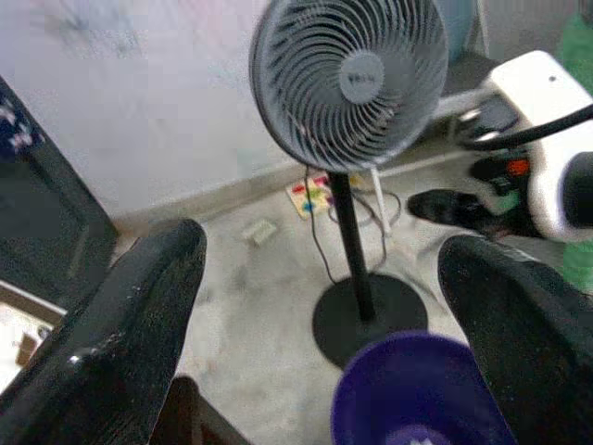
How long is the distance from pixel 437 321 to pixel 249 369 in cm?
49.1

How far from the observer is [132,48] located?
1106 millimetres

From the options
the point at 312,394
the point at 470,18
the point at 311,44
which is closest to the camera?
the point at 311,44

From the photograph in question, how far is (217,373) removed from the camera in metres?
0.97

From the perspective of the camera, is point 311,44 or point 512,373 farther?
point 311,44

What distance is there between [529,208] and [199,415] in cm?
46.4

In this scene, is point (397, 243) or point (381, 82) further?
point (397, 243)

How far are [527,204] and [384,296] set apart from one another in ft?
2.66

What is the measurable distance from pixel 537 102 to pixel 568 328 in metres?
0.19

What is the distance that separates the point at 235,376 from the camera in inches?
37.55

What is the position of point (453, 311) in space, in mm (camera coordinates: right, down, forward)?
(40, 23, 98)

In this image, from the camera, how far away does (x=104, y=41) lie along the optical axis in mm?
1078

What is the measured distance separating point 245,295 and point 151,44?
799 millimetres

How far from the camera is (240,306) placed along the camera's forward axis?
110.1 cm

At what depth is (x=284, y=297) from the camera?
1.09m

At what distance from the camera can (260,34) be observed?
0.44 metres

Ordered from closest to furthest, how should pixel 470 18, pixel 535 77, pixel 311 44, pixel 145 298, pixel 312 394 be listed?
pixel 145 298 → pixel 535 77 → pixel 311 44 → pixel 312 394 → pixel 470 18

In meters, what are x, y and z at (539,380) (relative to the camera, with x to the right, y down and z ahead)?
(0.042, 0.027, 0.066)

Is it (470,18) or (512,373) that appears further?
(470,18)

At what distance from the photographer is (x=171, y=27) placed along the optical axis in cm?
109.7

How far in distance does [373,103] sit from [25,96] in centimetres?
112.8

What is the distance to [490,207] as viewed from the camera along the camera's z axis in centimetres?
25.1

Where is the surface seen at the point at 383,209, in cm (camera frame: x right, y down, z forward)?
(25.6, -4.8, 114.9)
